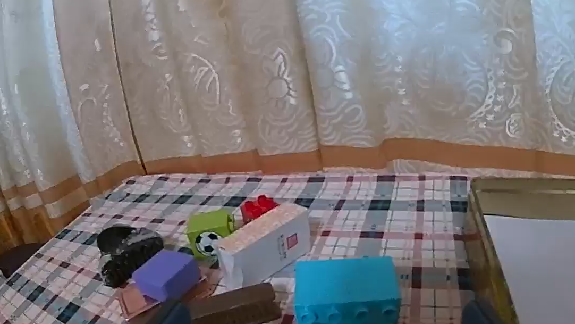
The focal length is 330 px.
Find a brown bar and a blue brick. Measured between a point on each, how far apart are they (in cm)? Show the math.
Brown bar: at (233, 314), depth ≈ 19.7 cm
Blue brick: at (347, 292), depth ≈ 18.8 cm
Offset across the image ≈ 7.5 cm
Depth offset = 19.7 − 18.8 = 0.9 cm
Straight-line distance = √(offset across the image² + depth offset²) = √(7.5² + 0.9²) = 7.6 cm
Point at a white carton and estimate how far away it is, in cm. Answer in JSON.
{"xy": [264, 246], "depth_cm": 23.7}
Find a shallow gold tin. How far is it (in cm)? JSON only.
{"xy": [486, 249], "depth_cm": 18.4}
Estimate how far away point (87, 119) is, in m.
0.433
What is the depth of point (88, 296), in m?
0.242
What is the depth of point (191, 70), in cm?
38.9
